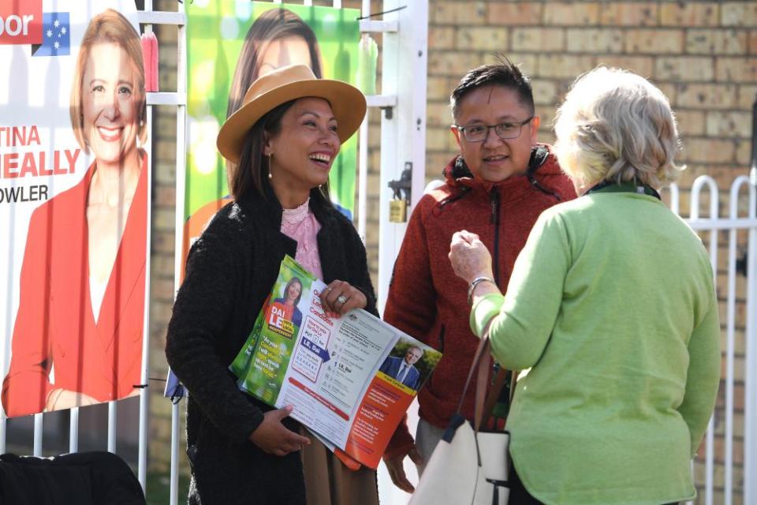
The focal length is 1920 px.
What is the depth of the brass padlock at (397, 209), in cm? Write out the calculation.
Endpoints: (398, 199), (398, 223)
Actual size ≈ 8.9 cm
Apparent size = 223 - 199 = 24 px
Distance from the camera = focal length · actual size / apparent size = 1920 · 8.9 / 24 = 712.0 cm
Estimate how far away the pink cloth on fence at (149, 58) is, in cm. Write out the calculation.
Endpoints: (148, 31), (153, 92)
Actual size ≈ 19.2 cm
Apparent size = √((153 - 148)² + (92 - 31)²) = 61 px
Distance from the camera = focal length · actual size / apparent size = 1920 · 19.2 / 61 = 604.3 cm
